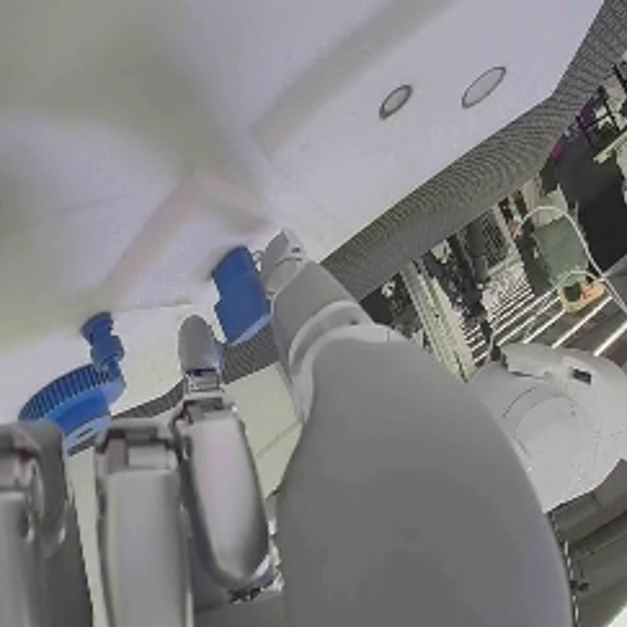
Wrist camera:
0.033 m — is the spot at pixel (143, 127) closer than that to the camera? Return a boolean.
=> False
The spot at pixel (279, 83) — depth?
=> 0.086 m
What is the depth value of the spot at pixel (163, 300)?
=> 0.149 m
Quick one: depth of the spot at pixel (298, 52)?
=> 0.079 m
